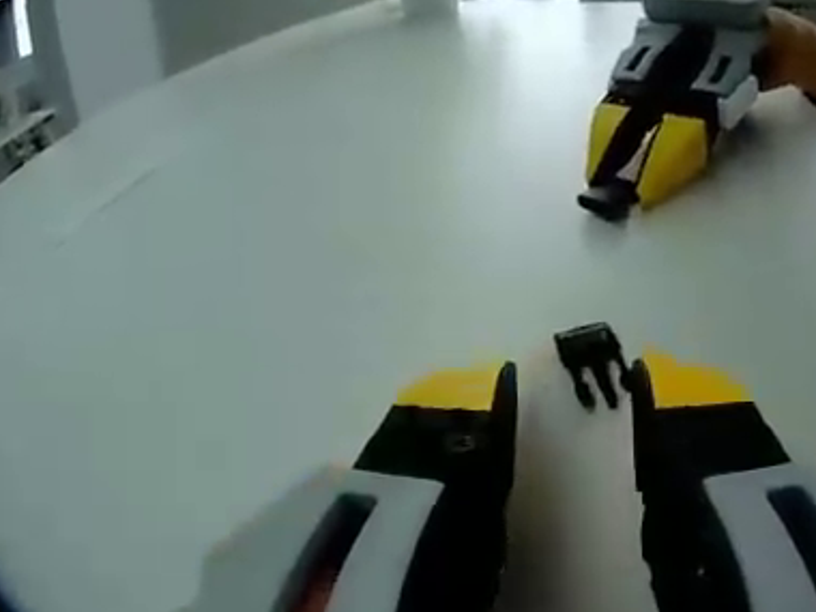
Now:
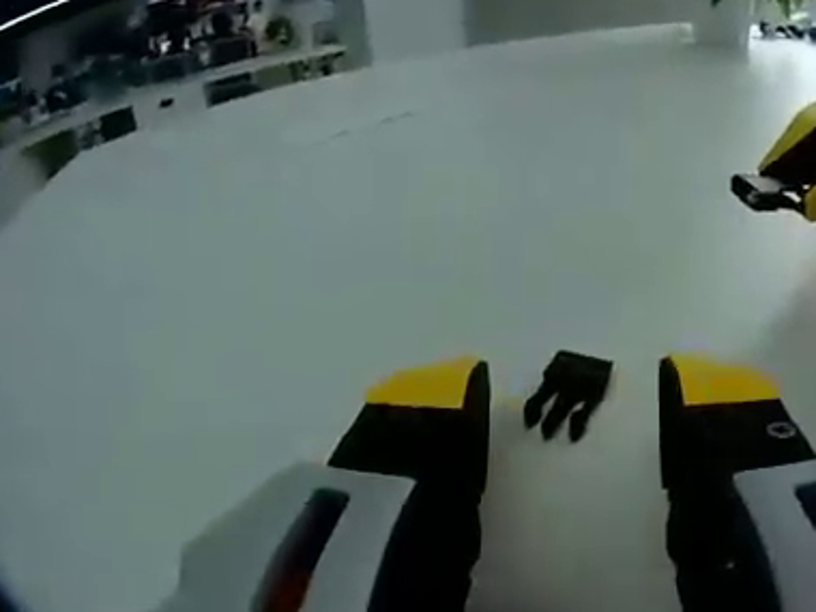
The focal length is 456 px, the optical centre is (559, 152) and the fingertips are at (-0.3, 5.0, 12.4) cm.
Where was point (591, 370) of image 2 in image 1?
[592, 337]
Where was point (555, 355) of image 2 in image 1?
[554, 342]
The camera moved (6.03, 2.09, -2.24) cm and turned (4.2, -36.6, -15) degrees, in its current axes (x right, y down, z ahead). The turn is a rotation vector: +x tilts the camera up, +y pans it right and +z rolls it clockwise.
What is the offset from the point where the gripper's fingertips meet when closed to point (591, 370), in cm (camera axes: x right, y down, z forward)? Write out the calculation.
In image 1: (592, 337)
Lens distortion: large, but it mostly cancels out here
Without the rotation = (592, 337) rotated by (-4.2, 36.6, 15) degrees = (875, 484)
Parallax in x = 875 - 591 = 284 px
Pixels from centre = 875 - 559 = 316 px
Depth = (focal length * move right - pixels from centre * move ahead) / parallax = (456 * 6.03 - 316 * (-2.24)) / 284 = (2749.68 - (-707.84)) / 284 = 3457.52 / 284 = 12.2 cm
Right of the camera: about 0.9 cm
Down from the camera: about 6.3 cm
Offset = (right, down, depth) - fingertips = (0.9, 6.3, 12.2) - (-0.3, 5.0, 12.4) = (1.2, 1.3, -0.2) cm
Would the fingertips close on that exact spot? maybe
